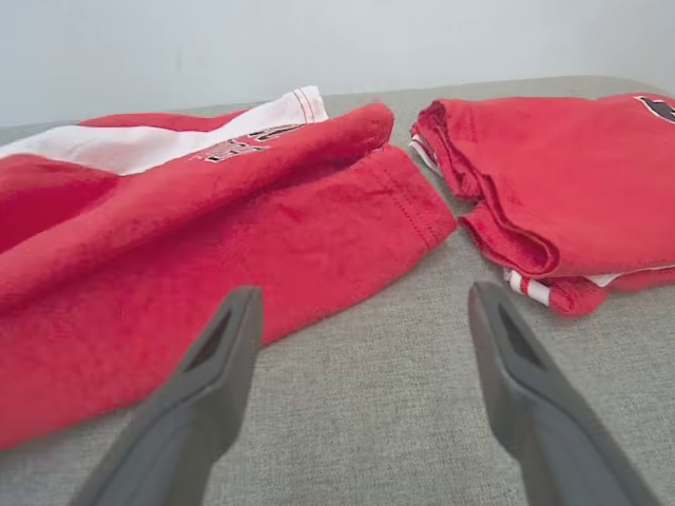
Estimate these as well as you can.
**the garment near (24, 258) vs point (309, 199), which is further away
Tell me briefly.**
point (309, 199)

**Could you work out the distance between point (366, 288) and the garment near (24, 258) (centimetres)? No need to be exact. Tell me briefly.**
They're about 14 centimeters apart.

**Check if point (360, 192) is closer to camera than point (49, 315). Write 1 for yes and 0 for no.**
0

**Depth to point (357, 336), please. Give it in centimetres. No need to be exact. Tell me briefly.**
Depth: 23 centimeters.

